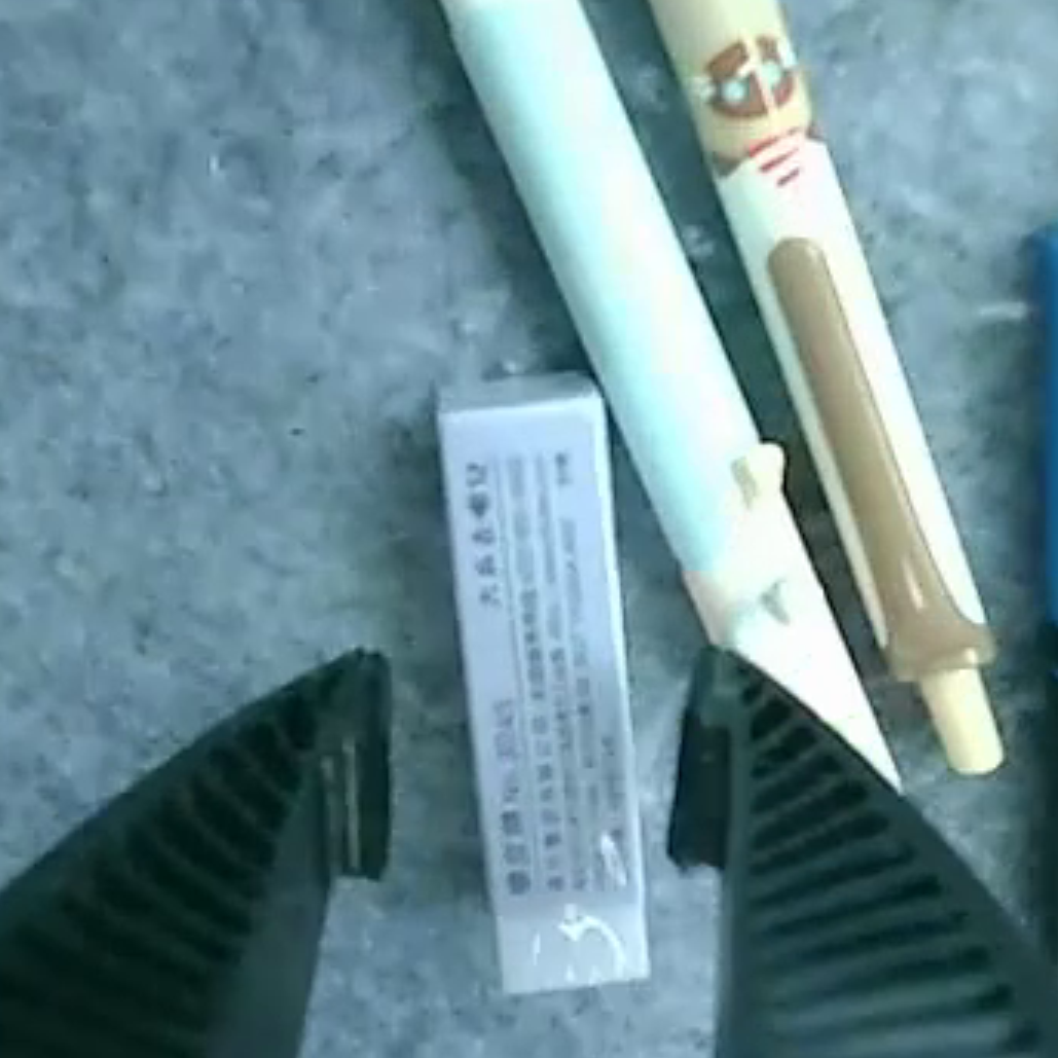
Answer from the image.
From the image, estimate how long the eraser really is.
[A] 4.9 inches [B] 10.0 inches [C] 20.4 inches [D] 2.4 inches
-> D
open gripper how much for the eraser?
-> 0.6 inches
How far does the eraser lie from the point of view of this shot?
[A] 5.2 inches [B] 9.3 inches [C] 2.9 inches
-> A
